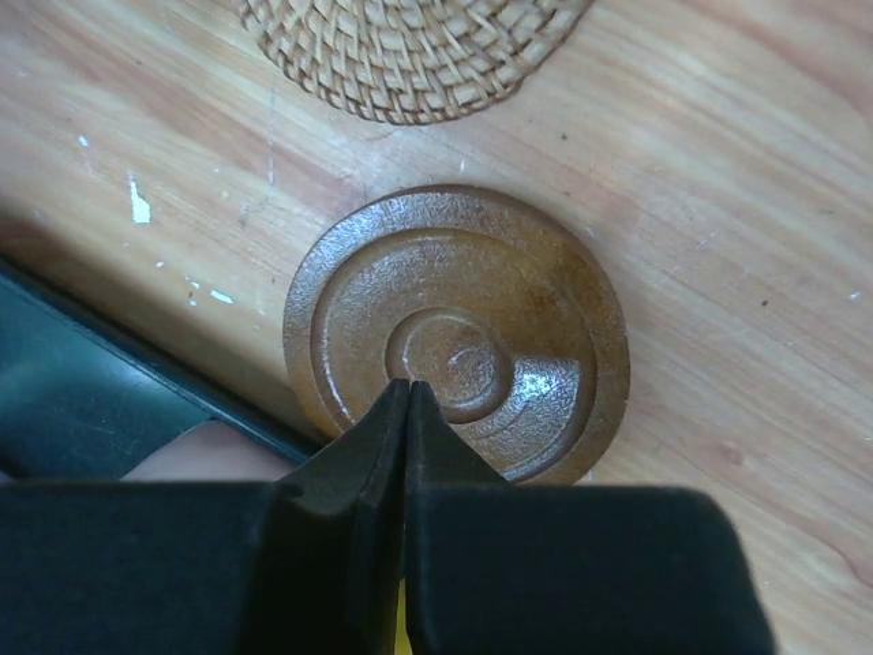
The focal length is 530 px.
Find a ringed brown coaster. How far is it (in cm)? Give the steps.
Pixel: (453, 287)
Opposite edges: (291, 286), (627, 365)
Size in the image = sqrt((627 - 291)^2 + (365 - 286)^2) = 345 px
Physical size ≈ 10.4 cm
Distance from the camera = focal length * physical size / size in the image = 530 * 10.4 / 345 = 16.0 cm
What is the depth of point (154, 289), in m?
0.197
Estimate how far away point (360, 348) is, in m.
0.172
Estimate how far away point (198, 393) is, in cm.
19.5
